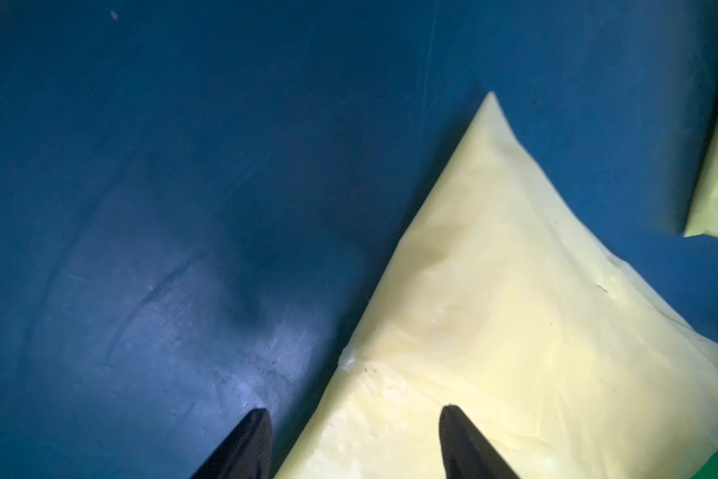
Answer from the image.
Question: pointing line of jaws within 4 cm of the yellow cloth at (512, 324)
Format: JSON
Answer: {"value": false}

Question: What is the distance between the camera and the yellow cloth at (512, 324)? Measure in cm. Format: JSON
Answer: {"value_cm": 15.7}

